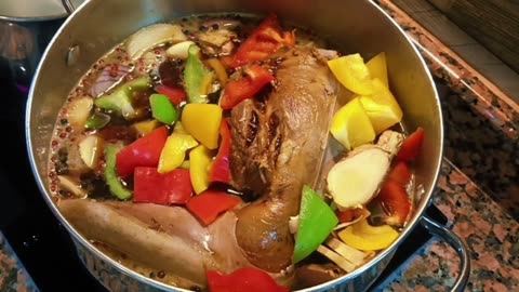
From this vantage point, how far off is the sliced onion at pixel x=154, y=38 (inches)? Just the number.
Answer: 31.0
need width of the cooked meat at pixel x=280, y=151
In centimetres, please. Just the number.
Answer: 5.8
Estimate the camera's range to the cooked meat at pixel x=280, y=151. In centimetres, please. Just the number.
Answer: 67.1
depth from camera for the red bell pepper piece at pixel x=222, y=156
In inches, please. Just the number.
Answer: 27.0
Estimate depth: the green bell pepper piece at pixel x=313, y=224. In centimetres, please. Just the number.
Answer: 64.5
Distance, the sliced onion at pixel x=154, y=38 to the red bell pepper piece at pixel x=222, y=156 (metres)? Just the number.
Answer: 0.145
